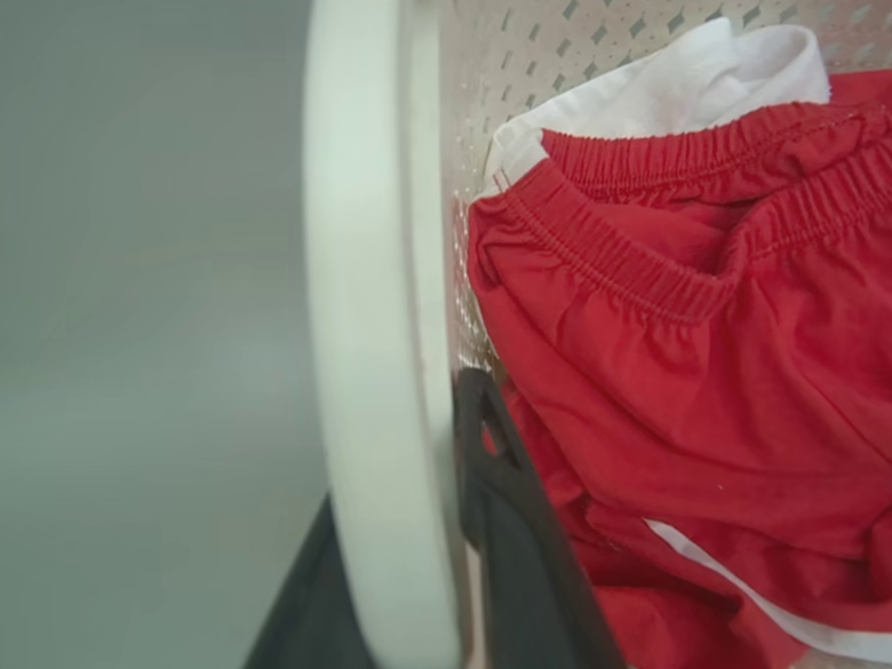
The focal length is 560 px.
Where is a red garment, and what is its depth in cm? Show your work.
Pixel: (821, 300)
Edge pixels: (809, 105), (889, 659)
Size in the image = √((889 − 809)² + (659 − 105)²) = 560 px
Physical size ≈ 15.5 cm
Depth = focal length × physical size / size in the image = 560 × 15.5 / 560 = 15.5 cm
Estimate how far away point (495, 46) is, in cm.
15.2
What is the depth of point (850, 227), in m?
0.142
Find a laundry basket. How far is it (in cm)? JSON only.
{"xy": [587, 12], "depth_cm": 15.5}
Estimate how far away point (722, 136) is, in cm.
15.0
